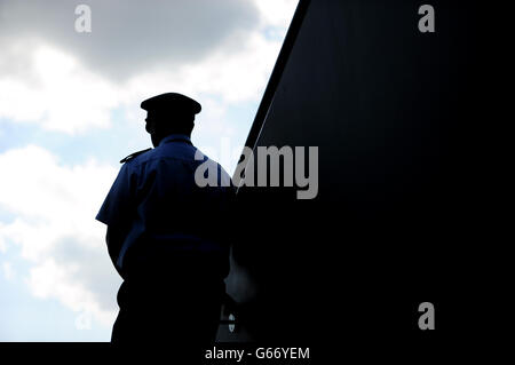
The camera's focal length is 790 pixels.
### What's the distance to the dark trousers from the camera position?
approx. 10.1 feet

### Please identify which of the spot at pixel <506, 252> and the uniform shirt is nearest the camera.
the spot at pixel <506, 252>

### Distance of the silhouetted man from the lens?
approx. 10.3 feet

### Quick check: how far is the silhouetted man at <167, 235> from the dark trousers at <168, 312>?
approx. 1.0 feet

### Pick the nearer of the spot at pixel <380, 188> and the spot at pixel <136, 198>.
the spot at pixel <380, 188>

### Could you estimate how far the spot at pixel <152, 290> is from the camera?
approx. 10.1 feet

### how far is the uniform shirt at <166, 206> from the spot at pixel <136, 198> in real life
approx. 0.5 feet

